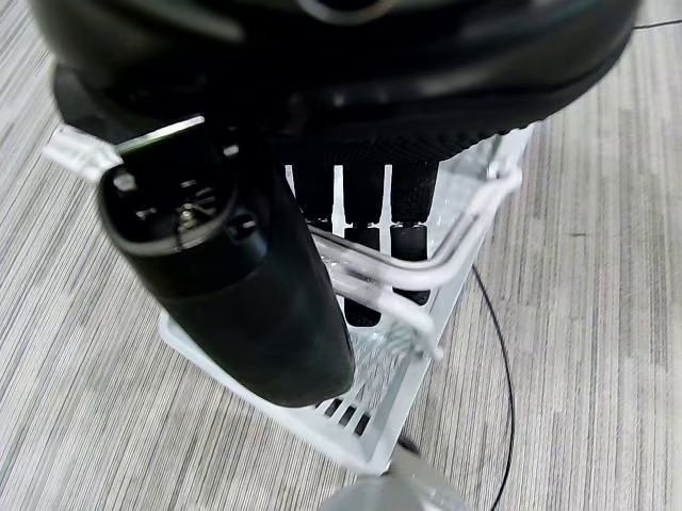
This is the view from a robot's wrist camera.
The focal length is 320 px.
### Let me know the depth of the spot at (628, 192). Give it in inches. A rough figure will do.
30 inches

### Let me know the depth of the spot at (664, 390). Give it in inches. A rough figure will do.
25 inches

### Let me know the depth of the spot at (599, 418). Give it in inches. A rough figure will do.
24 inches

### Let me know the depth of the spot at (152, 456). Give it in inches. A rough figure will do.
22 inches

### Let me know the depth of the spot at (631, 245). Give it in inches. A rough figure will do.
28 inches

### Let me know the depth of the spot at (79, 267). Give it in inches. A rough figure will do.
26 inches

